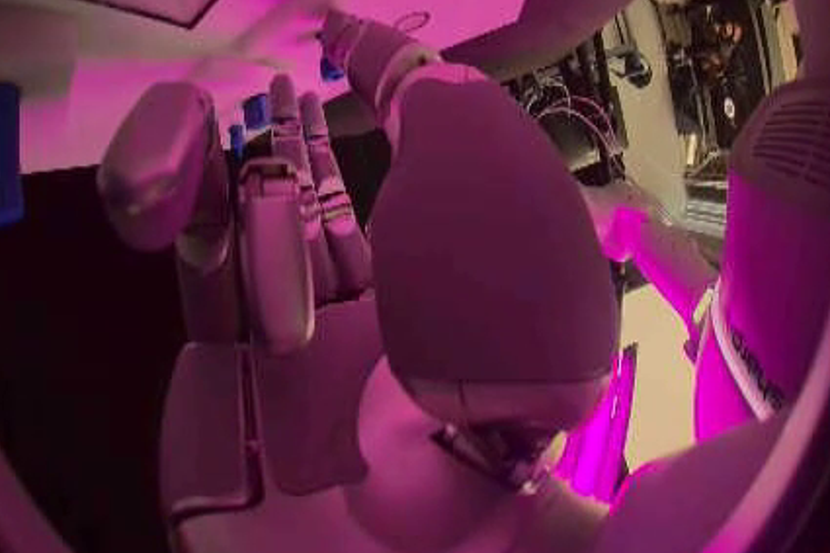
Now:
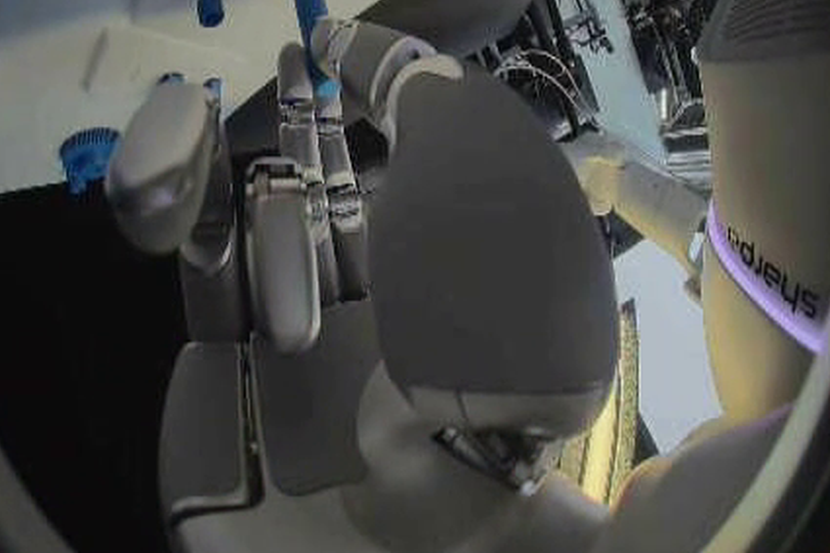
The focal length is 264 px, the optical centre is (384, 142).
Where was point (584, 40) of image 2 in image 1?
[621, 71]
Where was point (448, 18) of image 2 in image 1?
[506, 55]
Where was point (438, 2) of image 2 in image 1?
[503, 45]
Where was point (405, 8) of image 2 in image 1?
[467, 48]
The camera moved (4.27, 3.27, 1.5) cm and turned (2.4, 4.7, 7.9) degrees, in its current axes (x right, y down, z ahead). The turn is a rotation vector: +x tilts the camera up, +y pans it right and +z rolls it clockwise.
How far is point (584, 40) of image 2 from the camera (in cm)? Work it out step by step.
In image 1: (621, 71)
Lens distortion: too large to triangulate
Estimated depth ≈ 140.2 cm
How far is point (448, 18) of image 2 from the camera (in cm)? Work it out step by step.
In image 1: (506, 55)
Lens distortion: too large to triangulate
Estimated depth ≈ 34.9 cm
